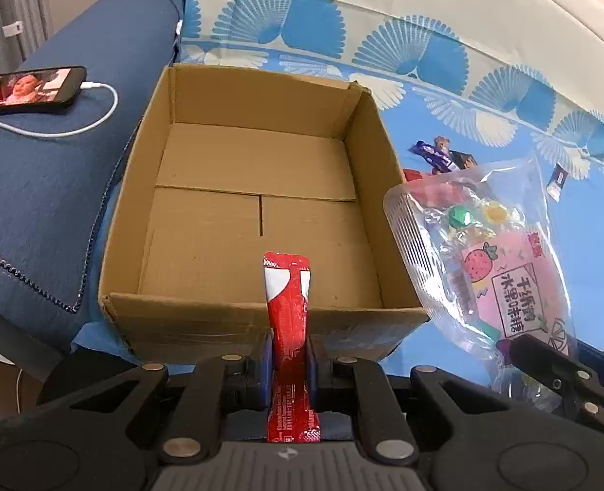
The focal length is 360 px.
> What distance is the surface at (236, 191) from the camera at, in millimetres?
450 millimetres.
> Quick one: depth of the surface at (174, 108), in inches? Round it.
19 inches.
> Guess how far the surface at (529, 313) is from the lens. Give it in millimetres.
160 millimetres.
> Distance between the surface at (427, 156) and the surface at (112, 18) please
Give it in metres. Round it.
0.59 metres.
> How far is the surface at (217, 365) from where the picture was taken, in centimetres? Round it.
9 centimetres.
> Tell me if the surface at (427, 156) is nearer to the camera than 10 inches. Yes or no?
No.
